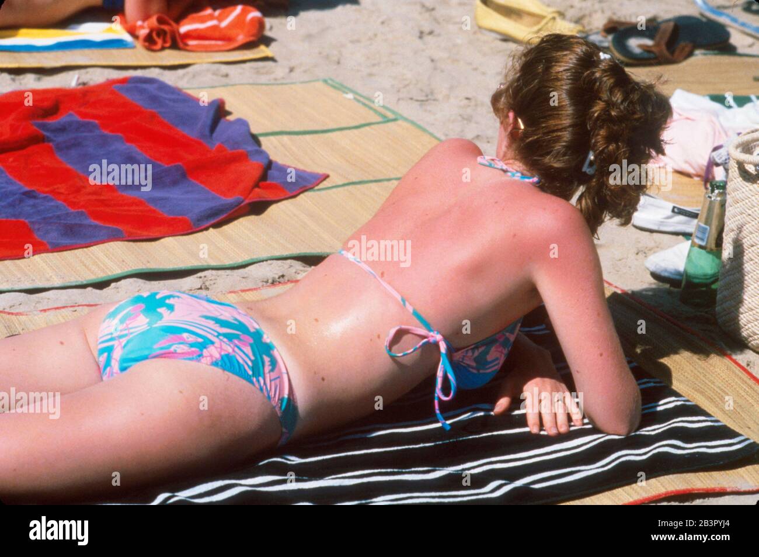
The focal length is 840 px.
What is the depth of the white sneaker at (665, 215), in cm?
362.1
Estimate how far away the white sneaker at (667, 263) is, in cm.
330.1
